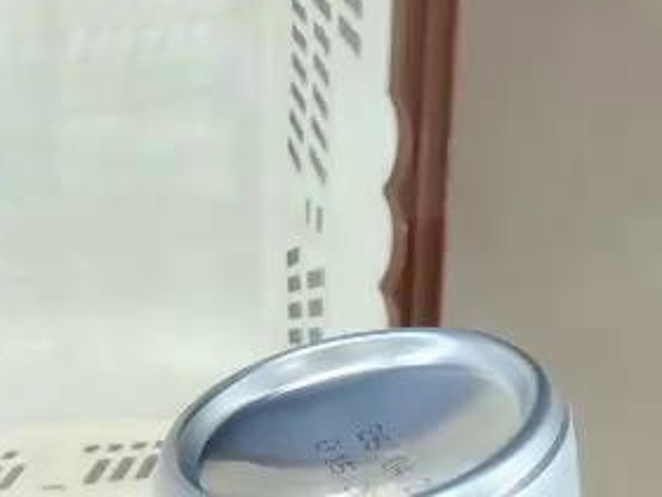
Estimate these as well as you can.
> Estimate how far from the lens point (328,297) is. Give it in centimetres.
Around 31.0 cm.
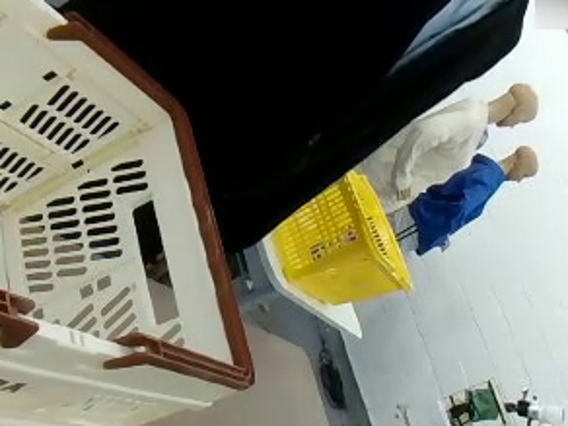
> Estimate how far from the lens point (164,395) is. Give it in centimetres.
Around 44.0 cm.
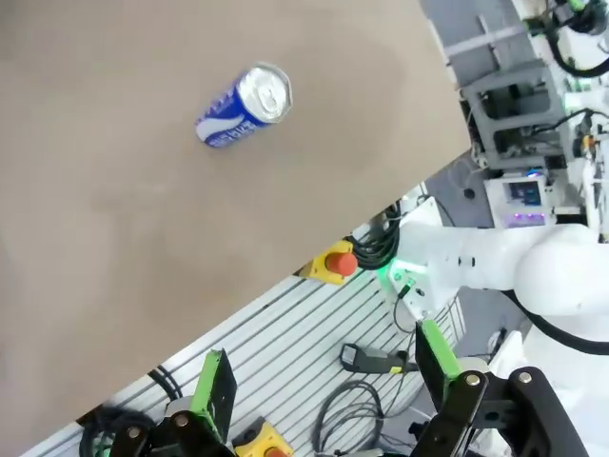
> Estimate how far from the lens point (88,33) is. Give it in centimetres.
Around 29.4 cm.
